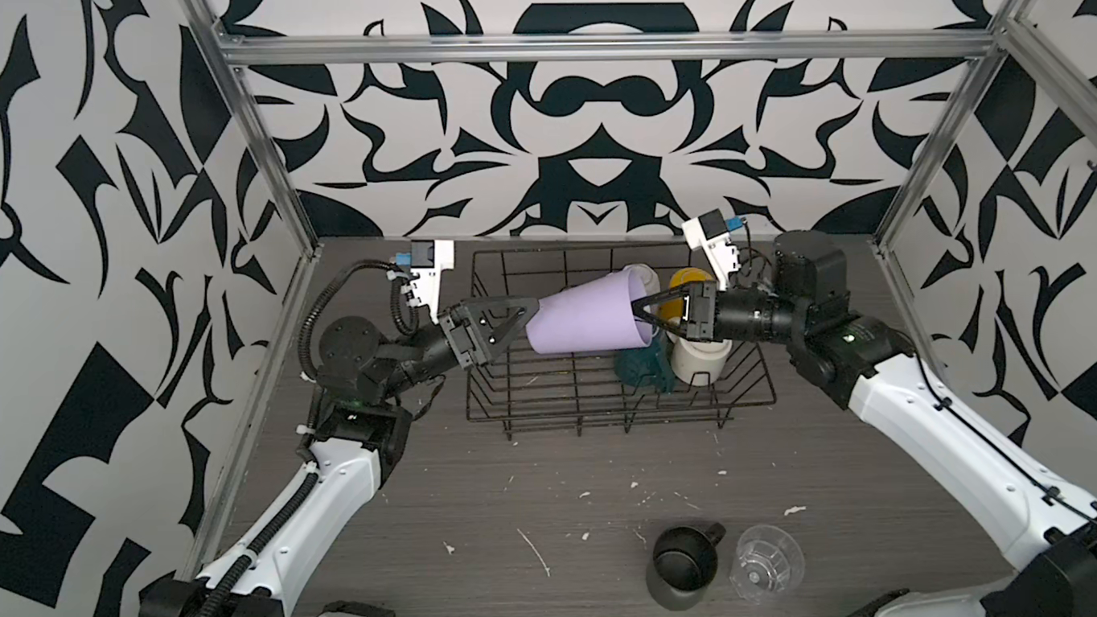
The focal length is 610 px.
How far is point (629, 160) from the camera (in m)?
1.147
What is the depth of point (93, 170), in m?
0.734
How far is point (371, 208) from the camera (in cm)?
121.9
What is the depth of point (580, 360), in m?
1.028
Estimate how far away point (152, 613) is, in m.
0.411
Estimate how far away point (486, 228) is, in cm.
127.1
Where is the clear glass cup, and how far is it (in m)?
(769, 564), 0.832 m
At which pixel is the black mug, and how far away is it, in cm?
(684, 560), 83.5 cm
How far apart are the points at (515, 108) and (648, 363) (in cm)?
49.6
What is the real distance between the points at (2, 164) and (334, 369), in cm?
40.1
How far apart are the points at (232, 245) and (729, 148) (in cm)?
89.1
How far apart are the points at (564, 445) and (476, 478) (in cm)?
14.4
